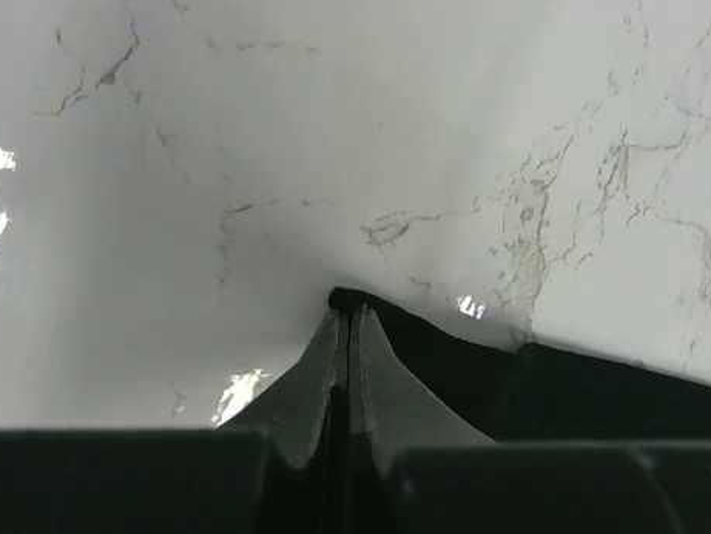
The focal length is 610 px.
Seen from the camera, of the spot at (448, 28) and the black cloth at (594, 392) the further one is the black cloth at (594, 392).
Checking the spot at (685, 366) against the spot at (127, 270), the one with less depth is the spot at (127, 270).
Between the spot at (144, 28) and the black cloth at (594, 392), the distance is 6.7 inches.
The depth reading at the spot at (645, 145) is 7.0 inches.
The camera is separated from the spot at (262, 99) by 5.1 inches.
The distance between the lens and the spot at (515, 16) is 5.8 inches.
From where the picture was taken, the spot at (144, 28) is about 4.6 inches away.
